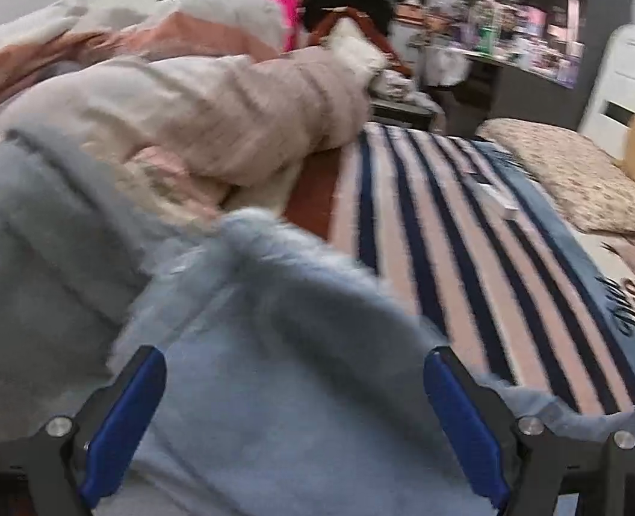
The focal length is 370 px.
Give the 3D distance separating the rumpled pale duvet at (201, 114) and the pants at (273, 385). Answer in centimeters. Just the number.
33.3
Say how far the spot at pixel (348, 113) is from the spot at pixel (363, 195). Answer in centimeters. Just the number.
19.1
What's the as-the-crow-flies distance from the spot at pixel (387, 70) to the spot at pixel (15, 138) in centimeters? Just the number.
171.7
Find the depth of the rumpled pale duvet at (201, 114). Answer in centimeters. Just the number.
38.6
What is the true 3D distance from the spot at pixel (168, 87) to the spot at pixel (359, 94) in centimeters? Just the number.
49.9
